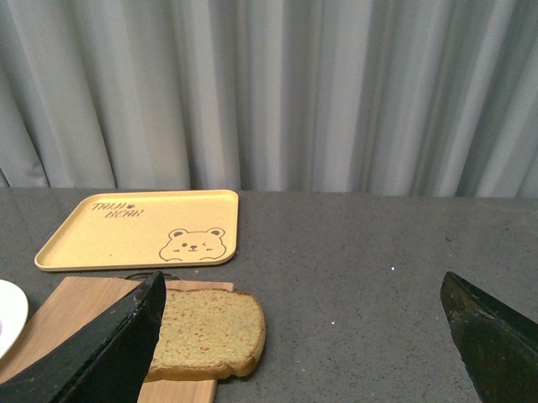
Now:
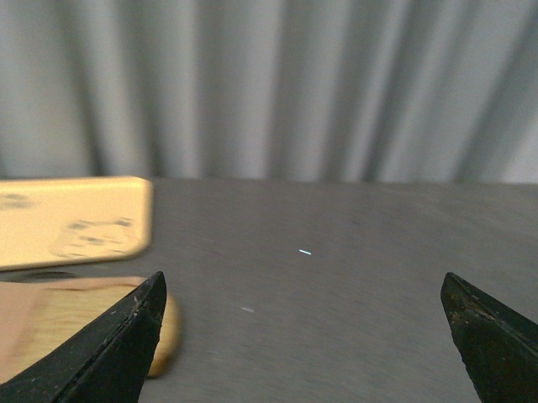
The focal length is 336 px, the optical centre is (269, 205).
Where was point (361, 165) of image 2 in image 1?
[455, 179]
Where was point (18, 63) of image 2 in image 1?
[135, 92]
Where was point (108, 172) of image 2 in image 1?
[202, 185]
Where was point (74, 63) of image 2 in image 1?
[178, 88]
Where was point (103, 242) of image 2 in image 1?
[198, 248]
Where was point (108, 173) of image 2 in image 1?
[203, 186]
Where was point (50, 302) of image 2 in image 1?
hidden
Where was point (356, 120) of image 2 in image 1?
[449, 131]
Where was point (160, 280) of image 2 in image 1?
on the gripper
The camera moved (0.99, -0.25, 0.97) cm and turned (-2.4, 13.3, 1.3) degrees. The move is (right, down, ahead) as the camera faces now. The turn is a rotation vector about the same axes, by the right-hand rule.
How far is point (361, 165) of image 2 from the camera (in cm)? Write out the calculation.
Match in image 1: (455, 179)
Lens distortion: small
Corrected for the turn = (455, 179) rotated by (2.4, -13.3, -1.3) degrees = (363, 165)
Parallax in x = 363 - 361 = 2 px, too small to triangulate
Estimated depth ≈ 74.1 cm
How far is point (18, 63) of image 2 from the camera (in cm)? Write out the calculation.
Match in image 1: (135, 92)
Lens distortion: small
Corrected for the turn = (135, 92) rotated by (2.4, -13.3, -1.3) degrees = (27, 64)
Parallax in x = 27 - 18 = 9 px, too small to triangulate
Estimated depth ≈ 52.4 cm
